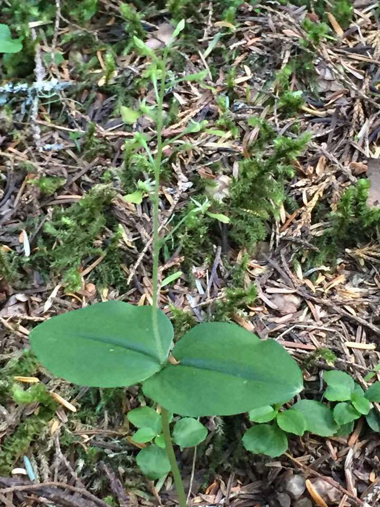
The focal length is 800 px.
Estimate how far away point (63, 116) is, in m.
0.430
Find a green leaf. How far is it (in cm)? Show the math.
Location: (224, 373)
Opposite edges: (144, 382), (296, 366)
Size in pixels = √((296 - 144)² + (382 - 366)²) = 153 px
Actual size ≈ 5.5 cm
Distance = focal length × actual size / size in pixels = 800 × 5.5 / 153 = 28.8 cm
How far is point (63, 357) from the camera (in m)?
0.292
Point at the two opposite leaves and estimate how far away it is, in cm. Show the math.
Location: (182, 385)
Opposite edges: (32, 335), (300, 383)
Size in pixels = √((300 - 32)² + (383 - 335)²) = 272 px
Actual size ≈ 9.9 cm
Distance = focal length × actual size / size in pixels = 800 × 9.9 / 272 = 29.1 cm
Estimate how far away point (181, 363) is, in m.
0.298
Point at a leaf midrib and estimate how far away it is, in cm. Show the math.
Location: (223, 370)
Opposite edges: (181, 362), (297, 391)
Size in pixels = √((297 - 181)² + (391 - 362)²) = 120 px
Actual size ≈ 4.4 cm
Distance = focal length × actual size / size in pixels = 800 × 4.4 / 120 = 29.3 cm
